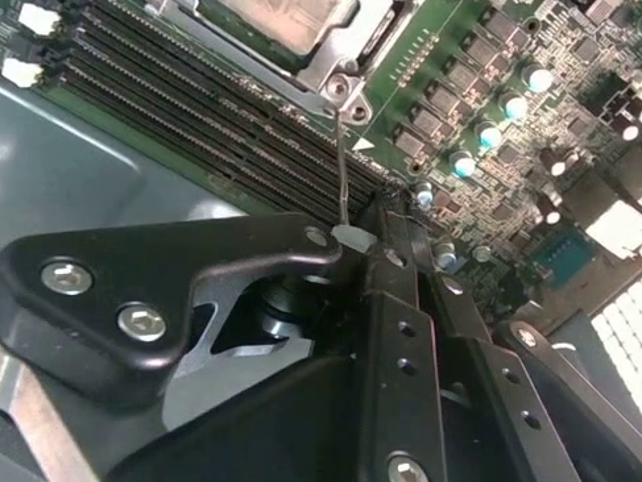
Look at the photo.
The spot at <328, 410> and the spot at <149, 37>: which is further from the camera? The spot at <149, 37>, it's more distant.
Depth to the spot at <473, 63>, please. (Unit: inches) I'd estimate 7.1 in.
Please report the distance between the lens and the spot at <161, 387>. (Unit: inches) Around 2.8 in.
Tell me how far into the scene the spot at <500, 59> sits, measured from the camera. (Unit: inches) 7.3 in, roughly.
